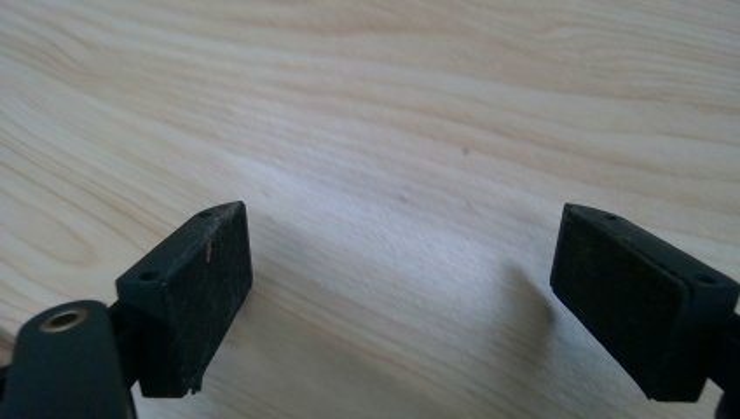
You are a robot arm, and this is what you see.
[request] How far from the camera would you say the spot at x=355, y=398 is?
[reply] ~9.1 cm
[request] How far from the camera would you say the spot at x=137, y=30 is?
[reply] ~14.8 cm
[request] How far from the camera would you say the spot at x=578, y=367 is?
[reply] ~9.5 cm
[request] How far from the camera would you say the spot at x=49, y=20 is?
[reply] ~15.0 cm
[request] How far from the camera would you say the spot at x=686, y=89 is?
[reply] ~14.0 cm
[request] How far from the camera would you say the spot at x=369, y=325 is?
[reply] ~9.9 cm
